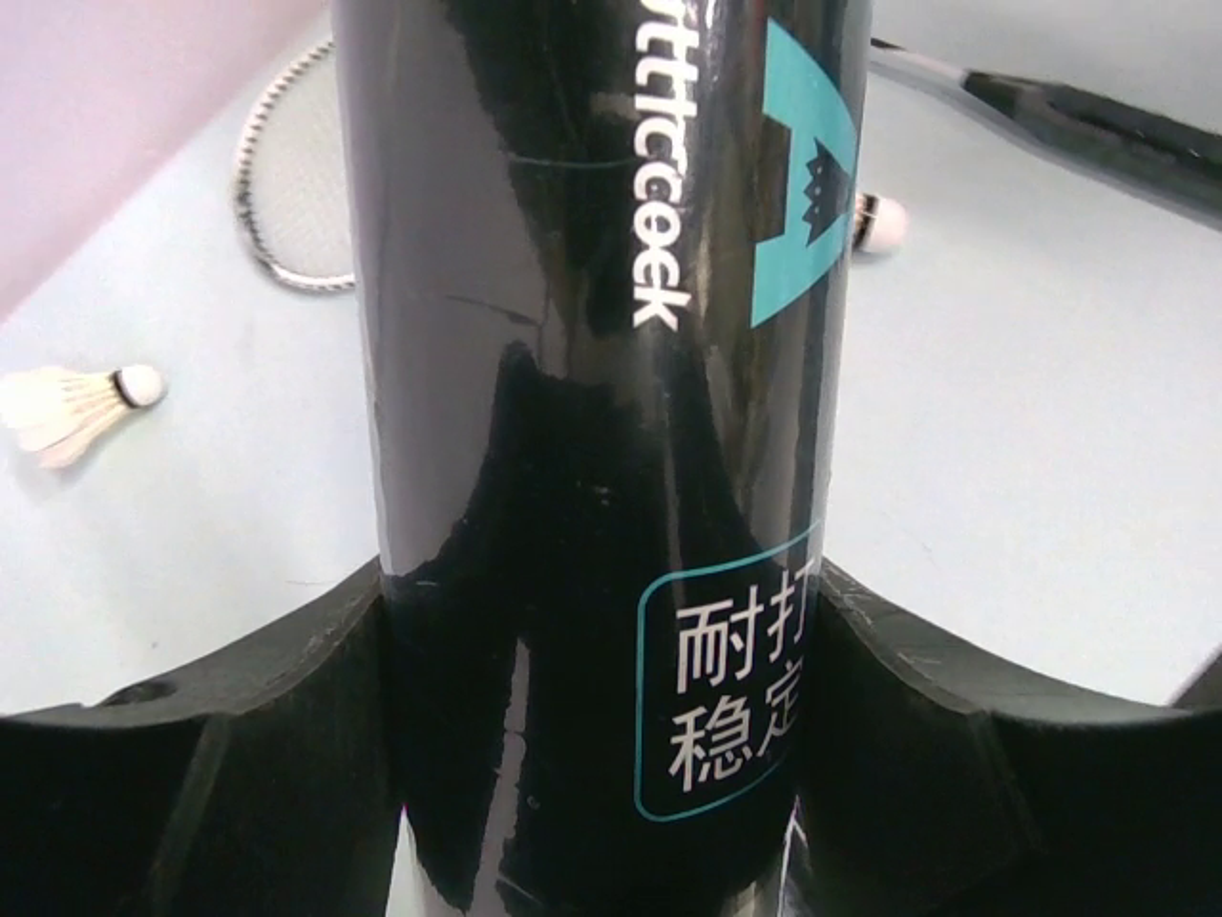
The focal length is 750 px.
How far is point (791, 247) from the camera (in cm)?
7.9
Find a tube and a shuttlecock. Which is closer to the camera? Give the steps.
Tube: at (604, 190), depth ≈ 7.2 cm
Shuttlecock: at (58, 409), depth ≈ 45.4 cm
Comparison: 7.2 < 45.4
Closer to the camera: tube
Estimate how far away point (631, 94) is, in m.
0.07
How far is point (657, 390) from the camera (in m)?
0.08
